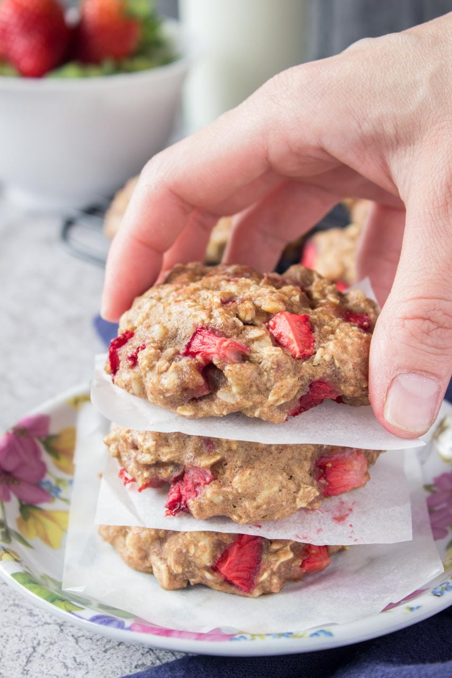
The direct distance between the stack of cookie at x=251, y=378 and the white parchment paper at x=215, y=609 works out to 68 millimetres.
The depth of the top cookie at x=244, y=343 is 307 millimetres.
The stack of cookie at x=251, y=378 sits 299 millimetres from the camera.
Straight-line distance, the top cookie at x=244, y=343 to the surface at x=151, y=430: 36 millimetres.
